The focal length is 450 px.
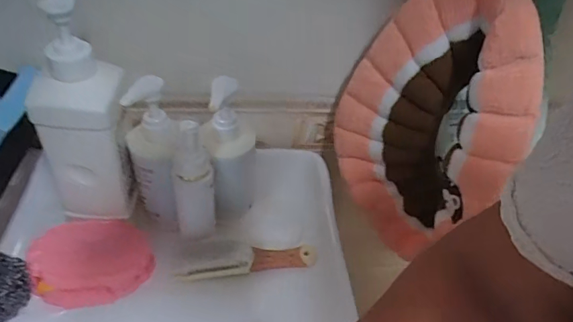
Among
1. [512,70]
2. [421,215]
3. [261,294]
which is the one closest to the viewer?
[512,70]

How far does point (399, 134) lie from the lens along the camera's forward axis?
0.539 meters

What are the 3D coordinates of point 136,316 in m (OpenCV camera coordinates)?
(-0.168, 0.174, 0.501)

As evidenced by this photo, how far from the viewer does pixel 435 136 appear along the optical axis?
0.541 meters

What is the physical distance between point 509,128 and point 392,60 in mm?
138

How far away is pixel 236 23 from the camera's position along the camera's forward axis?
500mm

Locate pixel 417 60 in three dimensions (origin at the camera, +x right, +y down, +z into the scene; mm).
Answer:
(137, -105, 470)

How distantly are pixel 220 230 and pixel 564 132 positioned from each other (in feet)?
1.370

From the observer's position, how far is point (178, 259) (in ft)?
1.679

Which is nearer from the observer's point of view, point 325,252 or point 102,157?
point 102,157

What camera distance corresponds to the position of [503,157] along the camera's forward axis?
454 millimetres

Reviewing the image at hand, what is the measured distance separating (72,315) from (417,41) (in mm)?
469

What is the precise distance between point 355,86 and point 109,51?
369 millimetres

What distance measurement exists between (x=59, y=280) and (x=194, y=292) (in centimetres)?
14.1

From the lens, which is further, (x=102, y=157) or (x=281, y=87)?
(x=281, y=87)

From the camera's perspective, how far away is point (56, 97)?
0.413m

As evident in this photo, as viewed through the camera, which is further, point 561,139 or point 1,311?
point 1,311

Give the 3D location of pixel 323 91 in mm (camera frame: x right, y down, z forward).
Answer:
(51, -94, 609)

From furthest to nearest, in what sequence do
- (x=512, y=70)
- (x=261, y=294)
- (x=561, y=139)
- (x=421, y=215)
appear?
(x=421, y=215) > (x=261, y=294) > (x=512, y=70) > (x=561, y=139)

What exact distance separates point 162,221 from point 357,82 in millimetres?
294

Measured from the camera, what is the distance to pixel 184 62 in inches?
25.10

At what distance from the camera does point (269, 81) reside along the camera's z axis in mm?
619

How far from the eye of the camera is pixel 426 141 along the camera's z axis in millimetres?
544
